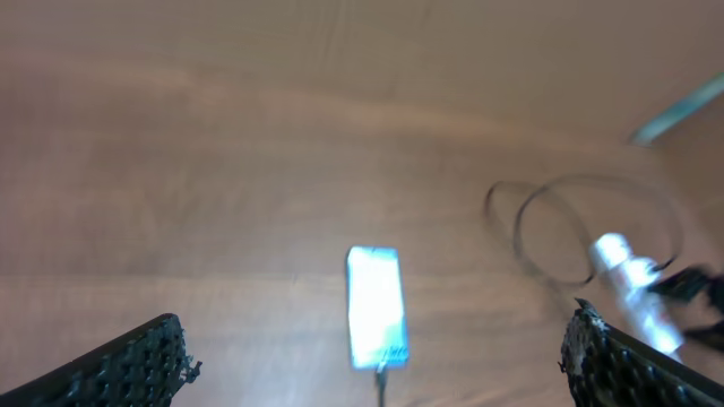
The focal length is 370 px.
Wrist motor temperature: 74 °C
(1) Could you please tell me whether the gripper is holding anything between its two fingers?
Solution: No, nothing is gripped between the two fingers.
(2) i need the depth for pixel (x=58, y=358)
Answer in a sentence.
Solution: From where the picture was taken, pixel (x=58, y=358) is about 14.8 inches away.
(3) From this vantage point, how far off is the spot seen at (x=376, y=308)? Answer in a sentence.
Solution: The distance from the camera to the spot seen at (x=376, y=308) is 19.7 inches.
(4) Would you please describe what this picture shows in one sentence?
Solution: A blurry view past two dark, textured gripper fingers shows a brown wood-like surface with a shiny flat rectangular item, a thin looped cable and a shiny cylindrical object on it.
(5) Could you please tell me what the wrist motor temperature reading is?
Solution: The wrist motor temperature is 74 °C.
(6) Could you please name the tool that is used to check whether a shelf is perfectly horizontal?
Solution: A spirit level
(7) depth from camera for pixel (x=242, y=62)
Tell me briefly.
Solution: Pixel (x=242, y=62) lies at roughly 24.4 inches from the camera.
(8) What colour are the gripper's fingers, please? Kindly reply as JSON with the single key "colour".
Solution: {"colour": "black"}
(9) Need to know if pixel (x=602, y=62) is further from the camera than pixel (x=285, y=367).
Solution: Yes
